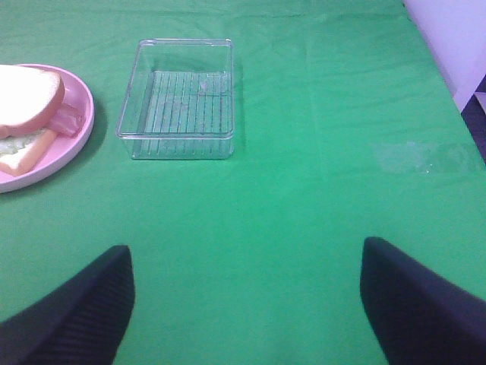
Euclidean distance to the bread slice located at (31, 91) from fingertips	0.428 m
